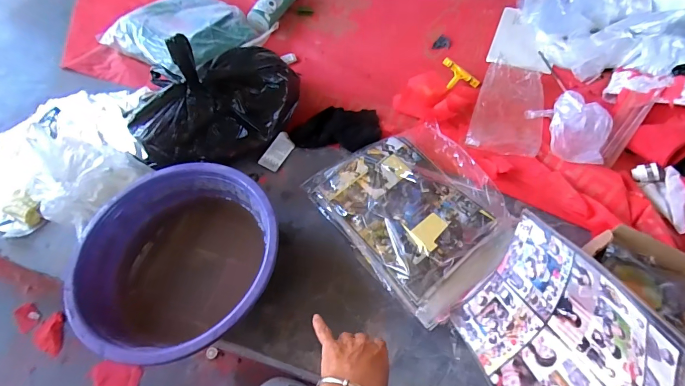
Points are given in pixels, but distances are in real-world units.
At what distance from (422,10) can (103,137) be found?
32.37 inches

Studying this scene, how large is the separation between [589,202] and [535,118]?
20.4 centimetres

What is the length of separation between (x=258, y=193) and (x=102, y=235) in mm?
250

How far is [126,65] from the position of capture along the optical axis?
3.173ft

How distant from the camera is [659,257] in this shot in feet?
1.345

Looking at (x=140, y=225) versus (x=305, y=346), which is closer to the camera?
(x=305, y=346)

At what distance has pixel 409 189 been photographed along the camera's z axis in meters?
0.639

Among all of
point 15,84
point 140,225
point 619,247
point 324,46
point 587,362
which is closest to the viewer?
point 587,362

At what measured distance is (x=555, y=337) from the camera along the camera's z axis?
15.33 inches

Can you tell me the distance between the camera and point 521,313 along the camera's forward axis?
0.440m

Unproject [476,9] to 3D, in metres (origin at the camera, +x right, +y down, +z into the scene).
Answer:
(0.345, -0.469, 0.908)

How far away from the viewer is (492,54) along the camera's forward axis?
2.700ft

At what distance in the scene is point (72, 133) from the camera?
2.663ft

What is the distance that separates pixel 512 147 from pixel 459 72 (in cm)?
21.1

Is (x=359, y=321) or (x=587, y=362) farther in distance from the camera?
(x=359, y=321)

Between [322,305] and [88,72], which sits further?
[88,72]

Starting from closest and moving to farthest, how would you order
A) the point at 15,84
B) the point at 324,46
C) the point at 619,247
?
the point at 619,247
the point at 324,46
the point at 15,84

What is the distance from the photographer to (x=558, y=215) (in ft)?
1.945

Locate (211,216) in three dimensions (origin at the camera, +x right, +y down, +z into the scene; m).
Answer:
(-0.242, 0.043, 0.693)

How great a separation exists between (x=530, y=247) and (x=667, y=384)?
0.683 feet

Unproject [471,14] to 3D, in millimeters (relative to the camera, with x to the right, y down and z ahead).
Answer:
(329, -453, 903)

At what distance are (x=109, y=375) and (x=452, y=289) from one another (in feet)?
2.103

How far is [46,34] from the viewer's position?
1.096m
